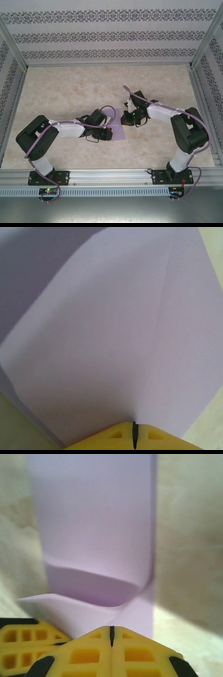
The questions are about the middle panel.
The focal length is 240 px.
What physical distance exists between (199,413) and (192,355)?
3.0cm

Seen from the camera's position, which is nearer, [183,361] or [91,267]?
[91,267]

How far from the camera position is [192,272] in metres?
0.101

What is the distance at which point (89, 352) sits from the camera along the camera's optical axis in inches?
3.29

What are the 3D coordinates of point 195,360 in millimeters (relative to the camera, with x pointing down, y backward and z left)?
(10, -107, -39)

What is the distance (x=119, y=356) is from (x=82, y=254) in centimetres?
3.8

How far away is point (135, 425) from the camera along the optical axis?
3.37 inches

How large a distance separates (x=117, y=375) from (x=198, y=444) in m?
0.062

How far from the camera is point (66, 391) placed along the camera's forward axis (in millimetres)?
81

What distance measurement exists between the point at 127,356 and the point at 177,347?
0.025 meters

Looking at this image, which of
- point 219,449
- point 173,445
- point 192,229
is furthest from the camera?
point 219,449

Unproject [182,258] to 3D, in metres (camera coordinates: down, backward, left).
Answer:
(-0.034, -0.098, -0.030)

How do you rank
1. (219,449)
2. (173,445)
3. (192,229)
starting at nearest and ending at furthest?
(173,445), (192,229), (219,449)

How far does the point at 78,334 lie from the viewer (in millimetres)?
81

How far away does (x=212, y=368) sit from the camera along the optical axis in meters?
0.112

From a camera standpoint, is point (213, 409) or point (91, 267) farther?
point (213, 409)

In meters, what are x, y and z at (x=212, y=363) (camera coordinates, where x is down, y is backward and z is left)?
(0.012, -0.112, -0.050)

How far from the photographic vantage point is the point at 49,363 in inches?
3.06

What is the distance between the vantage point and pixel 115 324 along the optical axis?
0.087m

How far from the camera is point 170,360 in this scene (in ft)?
0.327

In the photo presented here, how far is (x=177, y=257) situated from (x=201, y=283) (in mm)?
18

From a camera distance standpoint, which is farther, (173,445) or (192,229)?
(192,229)

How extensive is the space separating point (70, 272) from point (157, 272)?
35mm
